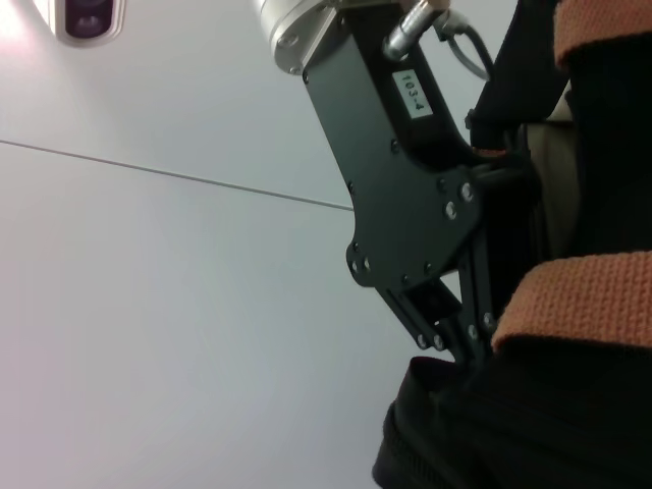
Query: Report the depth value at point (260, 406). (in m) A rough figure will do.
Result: Roughly 0.49m.
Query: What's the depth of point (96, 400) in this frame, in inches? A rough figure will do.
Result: 20in.
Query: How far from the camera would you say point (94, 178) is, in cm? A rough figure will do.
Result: About 62cm from the camera.
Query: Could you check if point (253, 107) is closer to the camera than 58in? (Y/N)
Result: Y
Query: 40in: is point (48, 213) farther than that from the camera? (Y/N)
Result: N
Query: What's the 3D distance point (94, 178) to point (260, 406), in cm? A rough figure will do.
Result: They're about 29cm apart.
